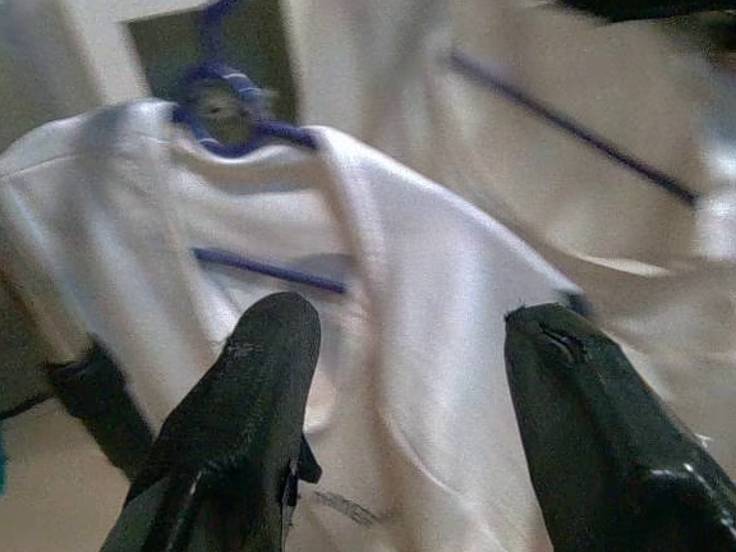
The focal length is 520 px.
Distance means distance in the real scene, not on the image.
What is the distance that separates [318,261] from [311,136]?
0.193ft

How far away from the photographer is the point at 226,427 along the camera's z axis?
2.52 inches

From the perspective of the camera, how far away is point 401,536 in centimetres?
30.9

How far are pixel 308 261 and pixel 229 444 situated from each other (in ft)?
0.62

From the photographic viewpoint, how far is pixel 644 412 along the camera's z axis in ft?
0.21

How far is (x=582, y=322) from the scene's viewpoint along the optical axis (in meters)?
0.09

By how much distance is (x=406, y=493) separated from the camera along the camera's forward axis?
11.10 inches

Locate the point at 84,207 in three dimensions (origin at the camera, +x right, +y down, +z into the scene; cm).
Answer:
(-13.6, -3.3, 25.1)

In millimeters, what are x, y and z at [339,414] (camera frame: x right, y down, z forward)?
(-15, 74, 279)

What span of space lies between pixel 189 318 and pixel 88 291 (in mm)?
51

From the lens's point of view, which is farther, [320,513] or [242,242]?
[320,513]

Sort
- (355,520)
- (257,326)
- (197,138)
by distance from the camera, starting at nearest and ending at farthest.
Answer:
(257,326), (197,138), (355,520)

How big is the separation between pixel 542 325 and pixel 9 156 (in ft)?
0.86

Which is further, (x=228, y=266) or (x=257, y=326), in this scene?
(x=228, y=266)

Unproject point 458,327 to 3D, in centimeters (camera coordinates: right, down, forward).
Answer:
(4.1, 2.4, 23.9)

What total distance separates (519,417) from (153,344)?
22.7 centimetres

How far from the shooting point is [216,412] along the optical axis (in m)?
0.07

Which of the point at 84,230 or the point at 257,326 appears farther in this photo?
the point at 84,230

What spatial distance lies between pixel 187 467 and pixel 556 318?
0.06m

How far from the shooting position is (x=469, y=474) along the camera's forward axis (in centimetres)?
26.9

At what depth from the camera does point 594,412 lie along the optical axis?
0.07 m

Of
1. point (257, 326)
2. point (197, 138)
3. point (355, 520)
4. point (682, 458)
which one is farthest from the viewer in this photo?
point (355, 520)

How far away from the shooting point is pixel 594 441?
6.6 cm
